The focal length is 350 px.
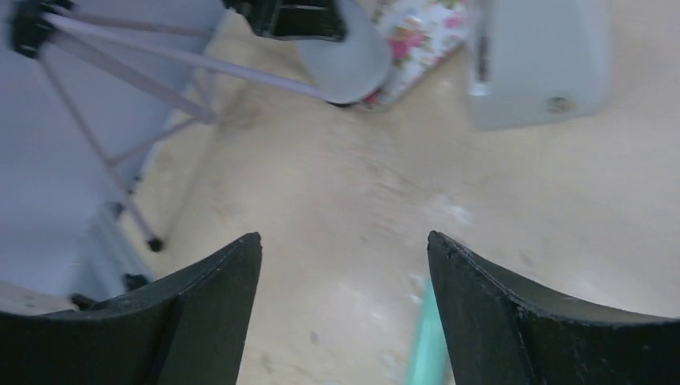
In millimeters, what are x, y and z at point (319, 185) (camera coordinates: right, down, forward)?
(-33, -14, 422)

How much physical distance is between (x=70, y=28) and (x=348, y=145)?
0.307 metres

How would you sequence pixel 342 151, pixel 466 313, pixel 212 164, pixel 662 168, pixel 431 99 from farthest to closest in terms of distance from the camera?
pixel 212 164
pixel 342 151
pixel 431 99
pixel 662 168
pixel 466 313

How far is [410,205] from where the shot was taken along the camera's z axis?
0.362 meters

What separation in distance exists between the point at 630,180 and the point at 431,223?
0.543 ft

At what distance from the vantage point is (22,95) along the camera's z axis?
0.490 m

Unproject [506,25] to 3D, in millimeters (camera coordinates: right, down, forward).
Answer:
(97, -104, 209)

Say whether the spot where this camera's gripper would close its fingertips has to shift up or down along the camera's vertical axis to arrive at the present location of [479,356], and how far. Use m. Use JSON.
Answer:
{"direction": "down", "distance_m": 0.017}

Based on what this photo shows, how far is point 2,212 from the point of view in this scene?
0.552m

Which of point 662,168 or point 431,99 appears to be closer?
point 662,168

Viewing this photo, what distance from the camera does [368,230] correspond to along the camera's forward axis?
381 millimetres

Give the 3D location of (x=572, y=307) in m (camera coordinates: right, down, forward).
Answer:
(0.047, 0.023, 0.072)

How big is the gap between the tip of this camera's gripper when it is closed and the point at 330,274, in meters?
0.254

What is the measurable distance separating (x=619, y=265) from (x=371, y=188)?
0.230 m

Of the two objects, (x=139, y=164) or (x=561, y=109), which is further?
(x=139, y=164)

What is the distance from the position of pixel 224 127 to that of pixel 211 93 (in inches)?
2.90

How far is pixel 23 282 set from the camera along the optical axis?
2.078 ft

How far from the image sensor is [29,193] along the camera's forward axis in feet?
1.848

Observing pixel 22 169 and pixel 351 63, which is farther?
pixel 22 169

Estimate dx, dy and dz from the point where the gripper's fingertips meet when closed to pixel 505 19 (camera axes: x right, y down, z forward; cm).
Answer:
(9.6, -13.1, 5.6)

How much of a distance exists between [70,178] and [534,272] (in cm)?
71.1

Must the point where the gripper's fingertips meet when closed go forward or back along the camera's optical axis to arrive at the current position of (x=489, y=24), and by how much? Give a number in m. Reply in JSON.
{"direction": "forward", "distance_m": 0.063}

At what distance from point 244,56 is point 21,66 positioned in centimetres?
29.9

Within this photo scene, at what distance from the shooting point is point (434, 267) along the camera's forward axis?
140mm

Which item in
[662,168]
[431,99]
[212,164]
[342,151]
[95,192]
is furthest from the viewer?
[95,192]

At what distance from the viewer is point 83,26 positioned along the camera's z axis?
0.351m

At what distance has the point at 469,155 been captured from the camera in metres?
0.341
